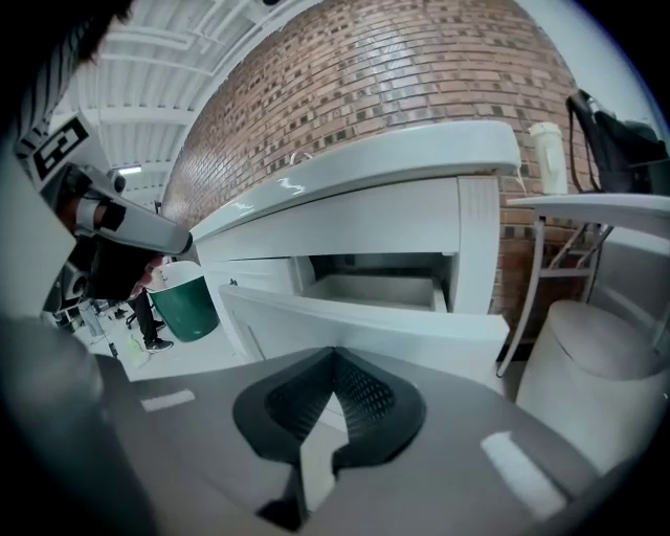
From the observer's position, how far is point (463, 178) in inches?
5.32

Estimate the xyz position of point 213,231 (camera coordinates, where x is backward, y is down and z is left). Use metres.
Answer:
(-0.393, -0.111, 0.364)

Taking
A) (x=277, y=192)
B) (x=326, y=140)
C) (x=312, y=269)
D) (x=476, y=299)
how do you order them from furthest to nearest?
(x=326, y=140) → (x=312, y=269) → (x=277, y=192) → (x=476, y=299)

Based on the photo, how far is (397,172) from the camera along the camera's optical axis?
0.484ft

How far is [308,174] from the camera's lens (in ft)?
0.635

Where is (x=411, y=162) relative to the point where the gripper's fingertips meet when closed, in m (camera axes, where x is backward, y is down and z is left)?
(-0.028, -0.162, -0.084)

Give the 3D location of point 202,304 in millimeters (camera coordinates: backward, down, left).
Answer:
(-1114, 301, 1156)

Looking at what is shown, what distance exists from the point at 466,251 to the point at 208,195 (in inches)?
77.28

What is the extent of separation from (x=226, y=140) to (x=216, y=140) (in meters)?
0.246

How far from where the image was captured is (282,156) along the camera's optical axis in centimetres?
76.6

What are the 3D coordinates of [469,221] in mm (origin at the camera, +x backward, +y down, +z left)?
(-148, -56, -154)

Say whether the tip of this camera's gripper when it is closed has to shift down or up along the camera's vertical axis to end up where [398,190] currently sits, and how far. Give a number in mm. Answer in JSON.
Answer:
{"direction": "up", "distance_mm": 151}

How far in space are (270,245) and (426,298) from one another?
1.097 ft

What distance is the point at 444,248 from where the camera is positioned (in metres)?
0.172

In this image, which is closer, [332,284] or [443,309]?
[443,309]

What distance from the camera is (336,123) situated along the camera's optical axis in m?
0.583

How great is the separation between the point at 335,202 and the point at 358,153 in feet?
0.254

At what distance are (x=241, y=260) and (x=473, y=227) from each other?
0.509 m

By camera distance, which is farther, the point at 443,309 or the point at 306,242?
the point at 306,242

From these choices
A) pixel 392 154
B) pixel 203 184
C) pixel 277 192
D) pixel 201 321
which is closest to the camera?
pixel 392 154

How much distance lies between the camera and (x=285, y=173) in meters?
0.210

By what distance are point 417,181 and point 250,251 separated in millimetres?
379

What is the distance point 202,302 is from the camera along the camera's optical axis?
1113 millimetres

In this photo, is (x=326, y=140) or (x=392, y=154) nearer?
(x=392, y=154)

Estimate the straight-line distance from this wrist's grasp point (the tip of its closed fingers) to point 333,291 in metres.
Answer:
0.270

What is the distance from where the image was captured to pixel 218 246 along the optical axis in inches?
18.20

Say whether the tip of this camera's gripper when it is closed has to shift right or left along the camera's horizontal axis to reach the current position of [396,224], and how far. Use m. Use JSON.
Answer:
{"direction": "right", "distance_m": 0.083}
